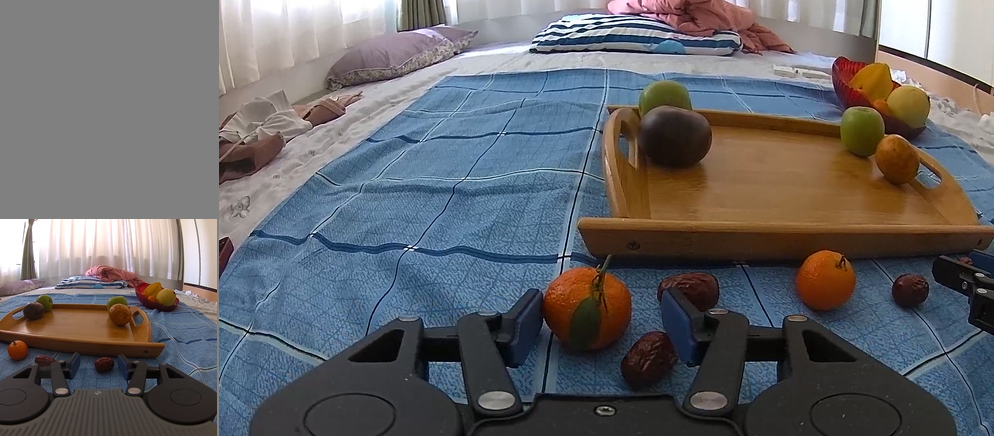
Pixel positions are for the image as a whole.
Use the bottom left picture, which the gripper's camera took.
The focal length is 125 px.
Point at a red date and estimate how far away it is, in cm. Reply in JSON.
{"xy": [104, 364], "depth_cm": 15.2}
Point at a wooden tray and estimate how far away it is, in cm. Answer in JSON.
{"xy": [75, 342], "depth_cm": 18.4}
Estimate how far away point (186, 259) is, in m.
1.162
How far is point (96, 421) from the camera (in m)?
0.037
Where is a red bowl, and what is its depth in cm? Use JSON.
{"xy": [157, 306], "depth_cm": 44.8}
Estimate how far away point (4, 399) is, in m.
0.040
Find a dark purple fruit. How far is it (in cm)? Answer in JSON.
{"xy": [33, 313], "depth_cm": 30.5}
